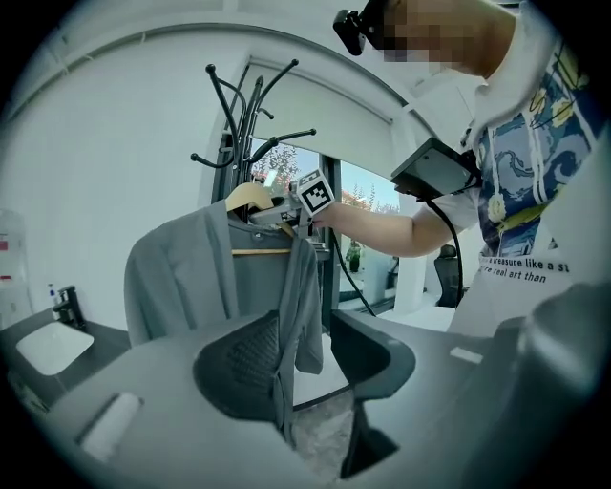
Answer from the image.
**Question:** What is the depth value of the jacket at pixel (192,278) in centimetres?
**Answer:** 21

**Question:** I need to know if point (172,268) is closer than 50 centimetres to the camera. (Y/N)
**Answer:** Y

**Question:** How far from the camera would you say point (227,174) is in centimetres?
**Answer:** 74

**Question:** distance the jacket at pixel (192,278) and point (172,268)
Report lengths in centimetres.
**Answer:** 4

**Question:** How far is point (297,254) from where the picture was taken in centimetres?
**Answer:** 38

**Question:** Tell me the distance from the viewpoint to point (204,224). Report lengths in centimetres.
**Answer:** 22

